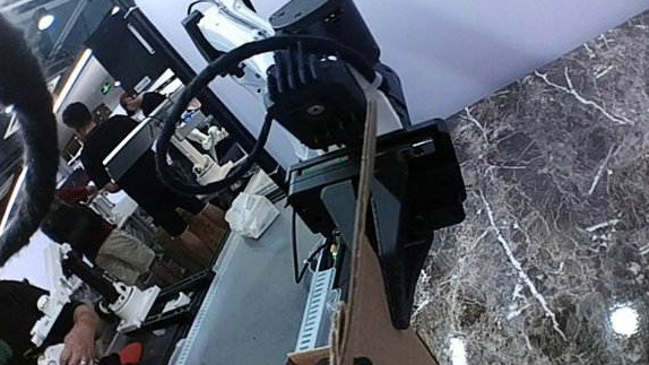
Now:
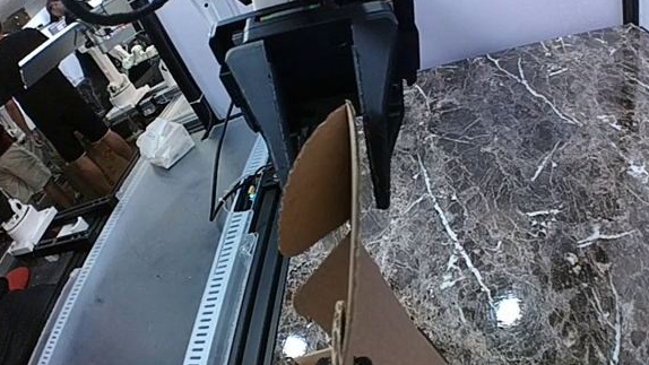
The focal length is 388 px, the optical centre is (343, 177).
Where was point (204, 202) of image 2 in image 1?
[291, 266]
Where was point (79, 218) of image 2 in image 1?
[181, 293]
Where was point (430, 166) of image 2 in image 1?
[491, 199]
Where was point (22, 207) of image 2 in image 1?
[126, 289]
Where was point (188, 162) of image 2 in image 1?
[274, 230]
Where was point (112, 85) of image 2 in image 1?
[197, 166]
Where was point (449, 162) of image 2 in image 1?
[509, 191]
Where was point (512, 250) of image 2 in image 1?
[574, 269]
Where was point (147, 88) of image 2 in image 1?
[231, 164]
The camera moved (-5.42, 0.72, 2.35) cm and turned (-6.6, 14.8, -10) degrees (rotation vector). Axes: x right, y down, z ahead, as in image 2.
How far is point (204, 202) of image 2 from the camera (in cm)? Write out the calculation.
In image 1: (291, 266)
Lens distortion: too large to triangulate
Estimated depth ≈ 66.2 cm
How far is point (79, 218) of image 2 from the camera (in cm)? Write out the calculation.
In image 1: (181, 293)
Lens distortion: too large to triangulate
Estimated depth ≈ 78.3 cm
